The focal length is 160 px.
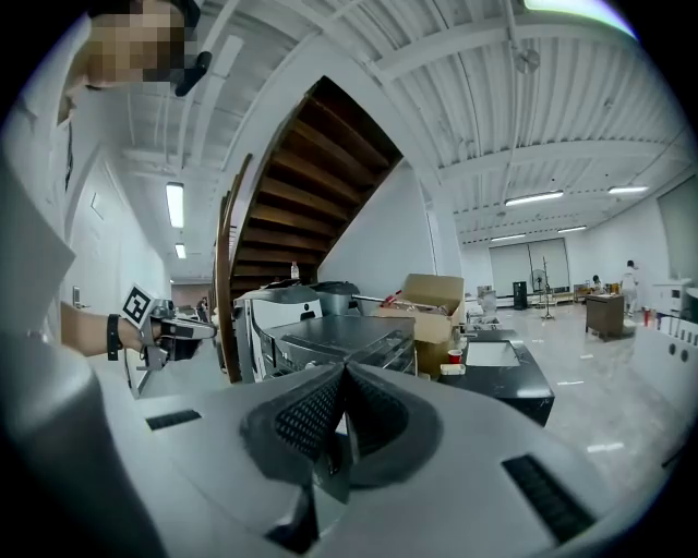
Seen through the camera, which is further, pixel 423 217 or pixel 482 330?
pixel 423 217

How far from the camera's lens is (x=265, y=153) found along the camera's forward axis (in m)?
1.051

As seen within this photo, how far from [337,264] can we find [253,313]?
1.416m

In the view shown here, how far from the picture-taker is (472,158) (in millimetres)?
1570

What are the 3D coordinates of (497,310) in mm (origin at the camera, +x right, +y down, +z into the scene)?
(5106, 1030, 4472)

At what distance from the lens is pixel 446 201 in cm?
208.2

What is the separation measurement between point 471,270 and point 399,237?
474.6 centimetres

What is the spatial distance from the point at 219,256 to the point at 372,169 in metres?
2.044

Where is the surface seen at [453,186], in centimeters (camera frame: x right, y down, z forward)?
(175.8, -157.8, 229.2)

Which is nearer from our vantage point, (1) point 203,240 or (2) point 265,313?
(2) point 265,313

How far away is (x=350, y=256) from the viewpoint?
215.4cm

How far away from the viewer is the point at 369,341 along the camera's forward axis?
1.636 feet

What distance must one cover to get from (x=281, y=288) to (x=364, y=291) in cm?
114.9

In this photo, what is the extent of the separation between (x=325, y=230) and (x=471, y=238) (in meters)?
4.475

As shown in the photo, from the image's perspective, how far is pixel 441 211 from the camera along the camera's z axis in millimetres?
2099

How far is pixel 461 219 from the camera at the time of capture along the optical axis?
3.323 meters

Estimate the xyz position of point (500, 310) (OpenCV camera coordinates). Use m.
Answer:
(5.137, 1.021, 4.398)

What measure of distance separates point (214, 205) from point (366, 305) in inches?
101.90

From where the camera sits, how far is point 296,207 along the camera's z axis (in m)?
1.603

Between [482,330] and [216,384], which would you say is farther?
[216,384]

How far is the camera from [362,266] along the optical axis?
2.061 meters

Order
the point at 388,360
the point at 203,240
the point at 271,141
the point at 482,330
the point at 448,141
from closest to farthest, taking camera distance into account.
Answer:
the point at 388,360
the point at 271,141
the point at 482,330
the point at 448,141
the point at 203,240

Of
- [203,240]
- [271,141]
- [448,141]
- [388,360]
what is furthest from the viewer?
[203,240]
